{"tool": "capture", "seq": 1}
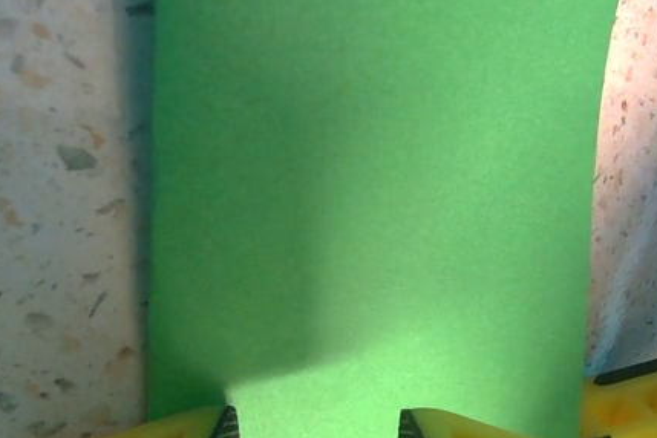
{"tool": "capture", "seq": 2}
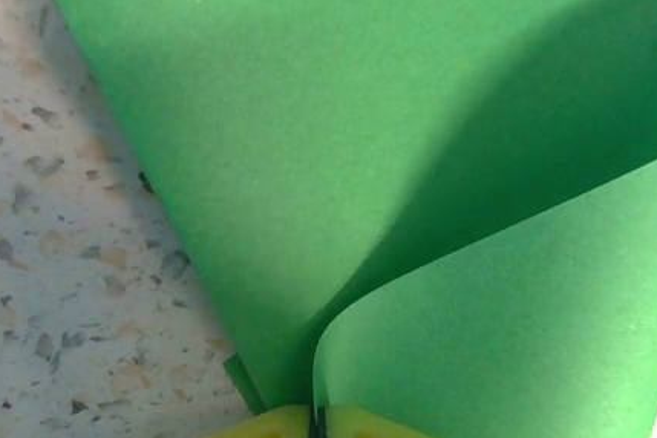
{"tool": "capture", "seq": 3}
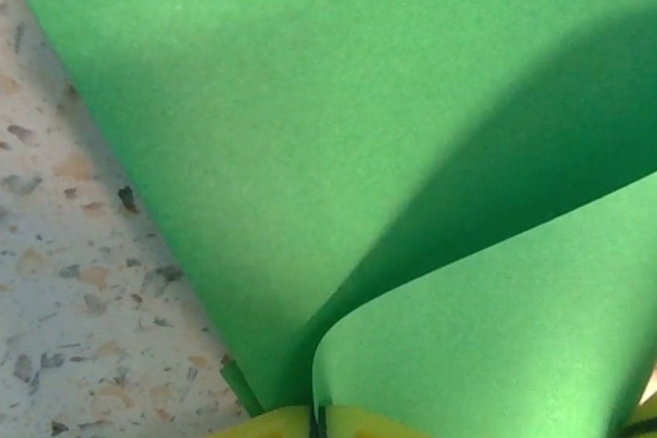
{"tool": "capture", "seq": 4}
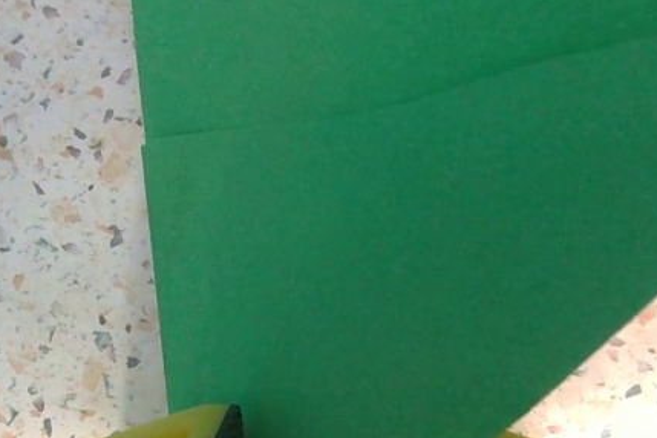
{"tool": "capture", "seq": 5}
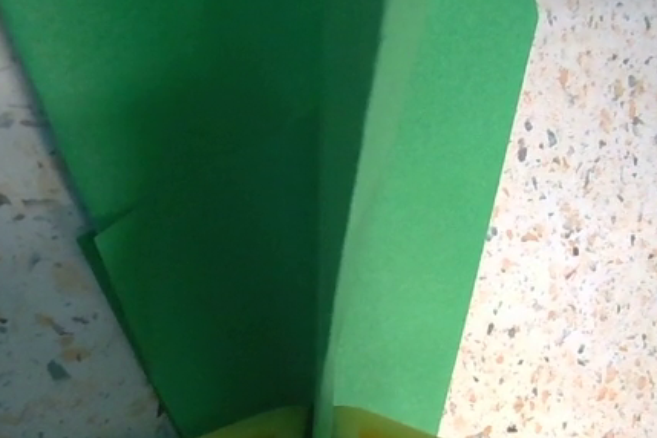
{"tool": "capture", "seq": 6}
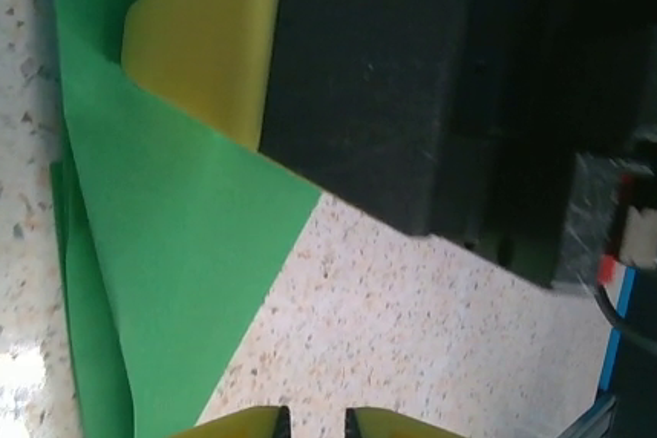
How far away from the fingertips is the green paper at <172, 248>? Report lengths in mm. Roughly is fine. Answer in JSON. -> {"value_mm": 72}
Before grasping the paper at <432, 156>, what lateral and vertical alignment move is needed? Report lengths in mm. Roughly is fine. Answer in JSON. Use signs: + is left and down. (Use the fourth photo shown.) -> {"left_mm": -15, "down_mm": -43}
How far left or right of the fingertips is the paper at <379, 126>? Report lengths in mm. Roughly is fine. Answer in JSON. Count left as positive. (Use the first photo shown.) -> {"left_mm": -9}
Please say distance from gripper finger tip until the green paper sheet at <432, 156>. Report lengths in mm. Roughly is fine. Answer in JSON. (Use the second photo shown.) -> {"value_mm": 47}
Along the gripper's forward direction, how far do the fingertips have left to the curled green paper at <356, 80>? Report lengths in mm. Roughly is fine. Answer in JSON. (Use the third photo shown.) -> {"value_mm": 17}
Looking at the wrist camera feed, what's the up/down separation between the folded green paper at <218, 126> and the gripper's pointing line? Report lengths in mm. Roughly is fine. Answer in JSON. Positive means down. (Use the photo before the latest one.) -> {"down_mm": -46}
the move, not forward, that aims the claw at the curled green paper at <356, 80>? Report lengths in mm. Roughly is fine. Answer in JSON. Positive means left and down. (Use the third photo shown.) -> {"left_mm": -5, "down_mm": -52}
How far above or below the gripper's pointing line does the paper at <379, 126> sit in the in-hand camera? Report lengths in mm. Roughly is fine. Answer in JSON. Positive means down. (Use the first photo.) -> {"down_mm": -44}
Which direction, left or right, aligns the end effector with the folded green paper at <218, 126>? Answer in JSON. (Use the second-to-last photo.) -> {"value": "left"}
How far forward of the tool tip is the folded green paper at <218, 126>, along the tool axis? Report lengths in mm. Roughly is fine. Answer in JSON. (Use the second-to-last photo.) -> {"value_mm": 13}
